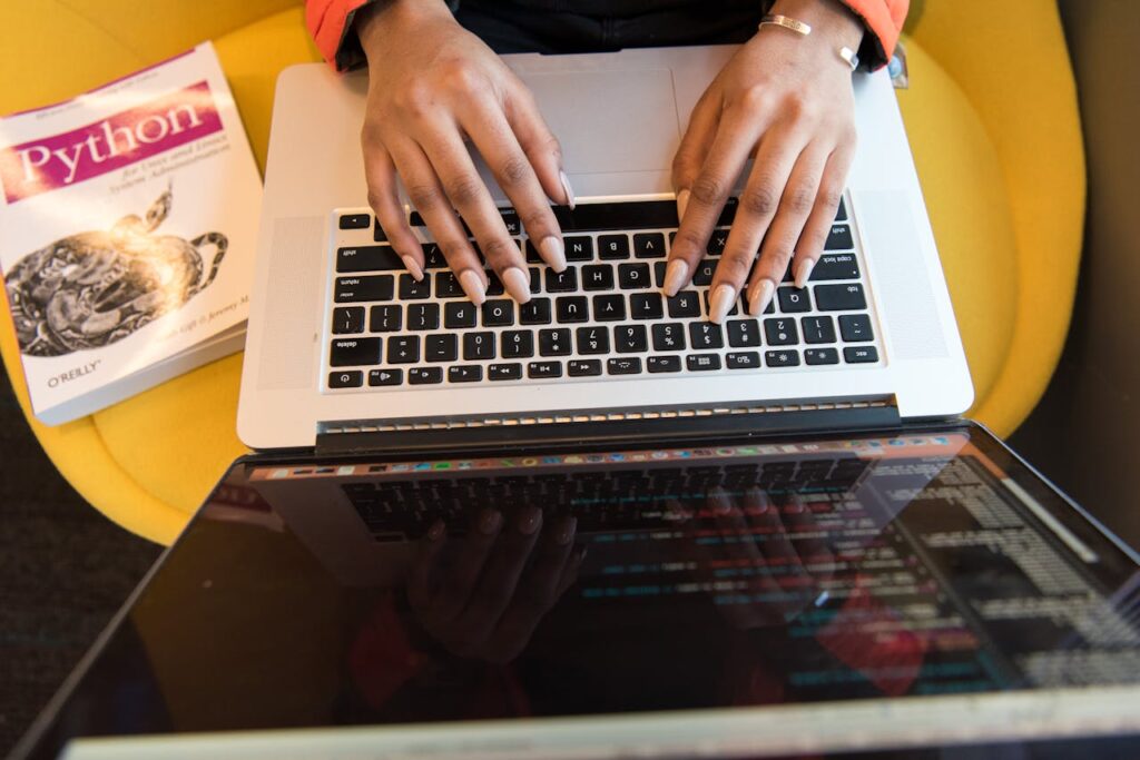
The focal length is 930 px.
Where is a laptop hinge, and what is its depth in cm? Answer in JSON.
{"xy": [603, 426], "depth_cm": 46.4}
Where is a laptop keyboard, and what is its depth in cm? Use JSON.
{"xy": [585, 311], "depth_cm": 47.2}
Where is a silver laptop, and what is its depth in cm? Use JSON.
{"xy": [615, 246], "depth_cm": 48.6}
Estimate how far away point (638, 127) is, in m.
0.527
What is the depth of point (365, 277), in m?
0.485
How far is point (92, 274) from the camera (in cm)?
53.2
